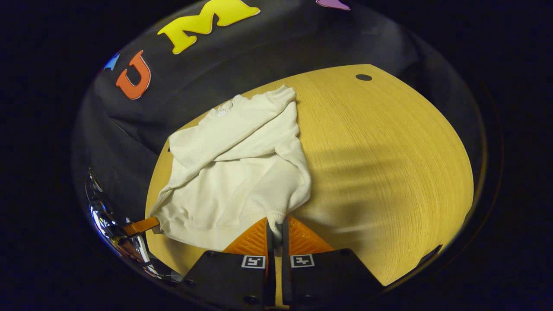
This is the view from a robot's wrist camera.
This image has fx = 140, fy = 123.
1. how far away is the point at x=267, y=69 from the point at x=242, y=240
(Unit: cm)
55.9 cm
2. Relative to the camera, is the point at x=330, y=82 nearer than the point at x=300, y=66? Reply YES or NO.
YES
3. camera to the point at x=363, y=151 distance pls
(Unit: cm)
19.9 cm
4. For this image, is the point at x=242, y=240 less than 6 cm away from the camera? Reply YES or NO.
NO
